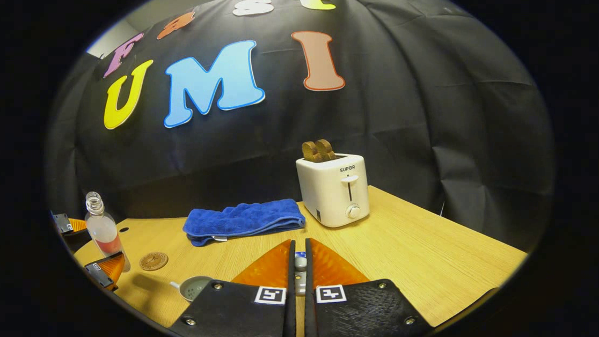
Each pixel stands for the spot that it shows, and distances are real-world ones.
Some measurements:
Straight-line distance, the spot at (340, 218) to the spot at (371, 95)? 52.9 cm
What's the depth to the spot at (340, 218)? 34.1 cm
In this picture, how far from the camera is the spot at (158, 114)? 45.3 cm
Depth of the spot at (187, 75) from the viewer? 45.0 cm
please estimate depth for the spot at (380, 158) 61.4 cm
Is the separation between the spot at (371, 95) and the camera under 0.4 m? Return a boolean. false
